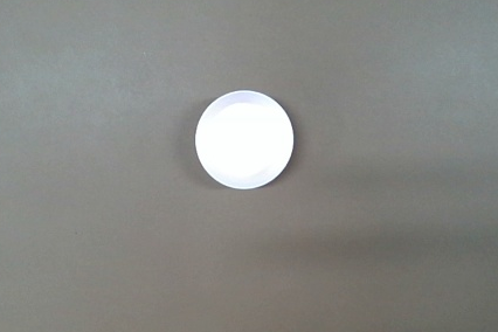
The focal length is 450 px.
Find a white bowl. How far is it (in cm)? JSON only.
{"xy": [246, 139], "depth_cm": 58.7}
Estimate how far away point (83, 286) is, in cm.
62.7
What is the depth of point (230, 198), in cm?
60.3
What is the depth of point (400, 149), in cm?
58.8
